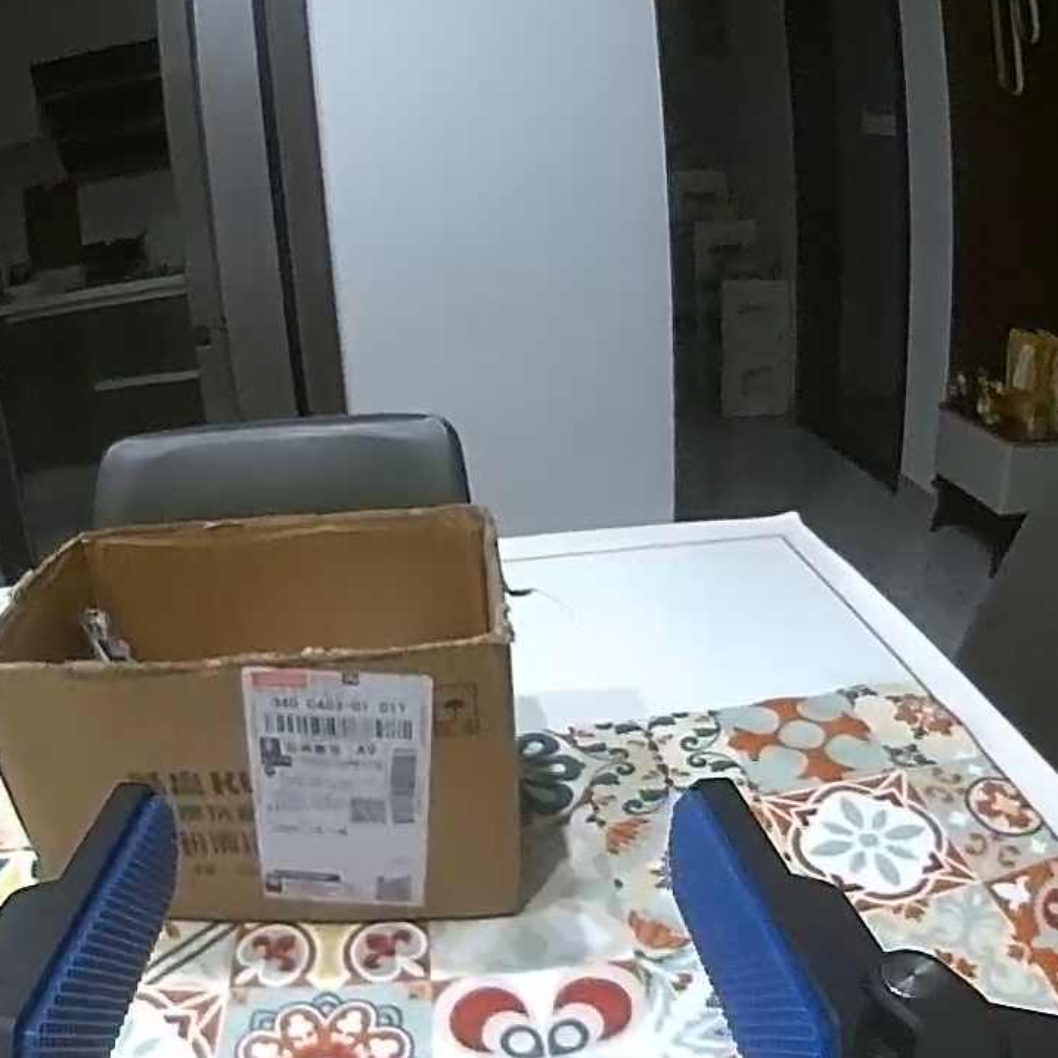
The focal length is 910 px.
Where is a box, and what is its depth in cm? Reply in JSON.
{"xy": [256, 611], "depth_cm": 48.7}
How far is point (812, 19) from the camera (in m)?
2.746
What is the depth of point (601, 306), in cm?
150.4
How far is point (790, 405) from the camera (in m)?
3.501
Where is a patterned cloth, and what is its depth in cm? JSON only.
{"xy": [272, 1045], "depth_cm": 33.4}
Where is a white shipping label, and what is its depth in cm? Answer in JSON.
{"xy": [337, 738], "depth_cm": 35.1}
